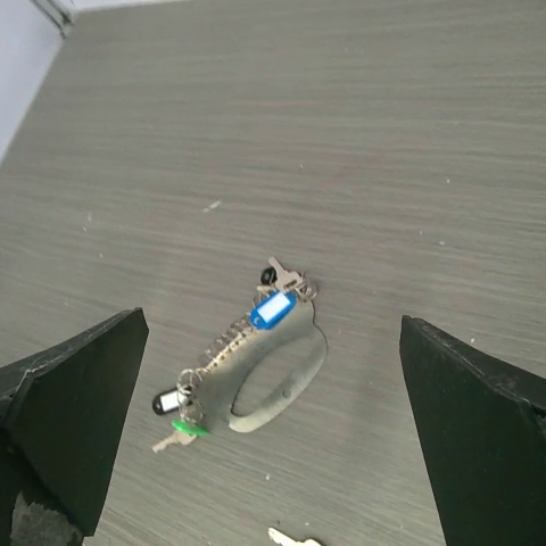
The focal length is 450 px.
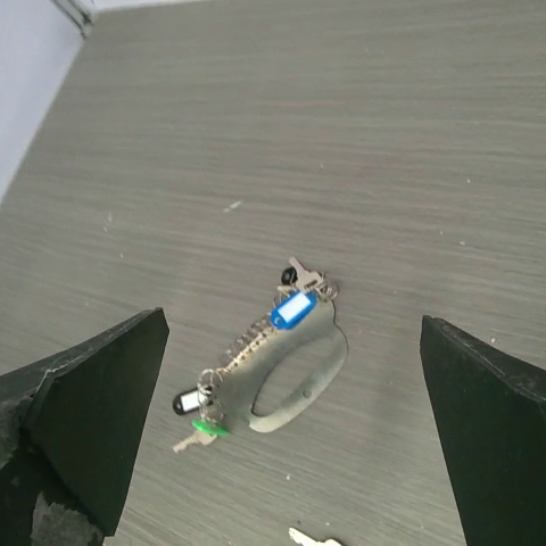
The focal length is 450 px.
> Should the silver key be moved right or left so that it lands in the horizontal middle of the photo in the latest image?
Right.
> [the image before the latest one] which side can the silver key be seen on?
Left.
